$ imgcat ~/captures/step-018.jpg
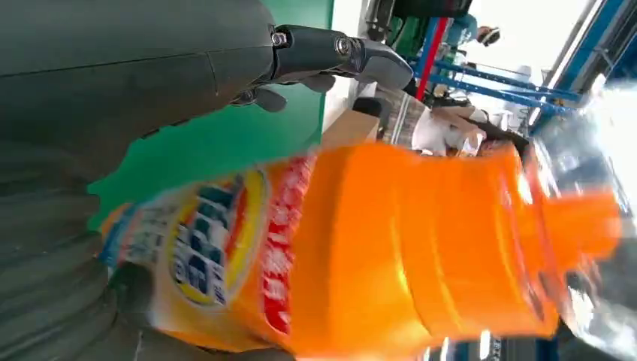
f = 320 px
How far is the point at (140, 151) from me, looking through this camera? 352 millimeters
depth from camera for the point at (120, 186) 343 millimeters
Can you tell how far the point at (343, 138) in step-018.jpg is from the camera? 936 millimeters
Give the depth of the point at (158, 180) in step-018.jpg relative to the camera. 391 millimeters
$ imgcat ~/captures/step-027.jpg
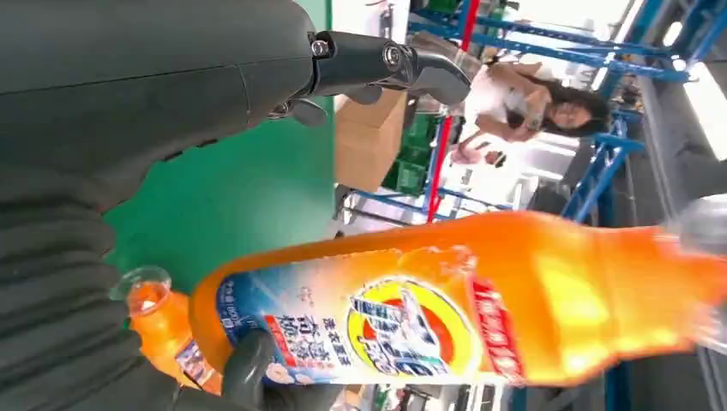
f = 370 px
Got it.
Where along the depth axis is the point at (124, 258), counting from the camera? 399 millimeters
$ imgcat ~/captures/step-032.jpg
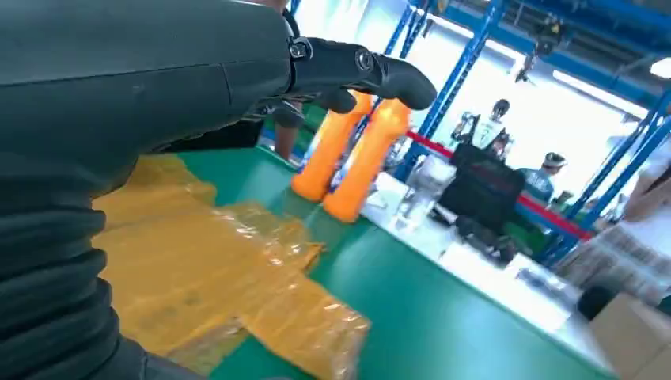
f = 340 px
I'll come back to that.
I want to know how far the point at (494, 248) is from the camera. 951 millimeters
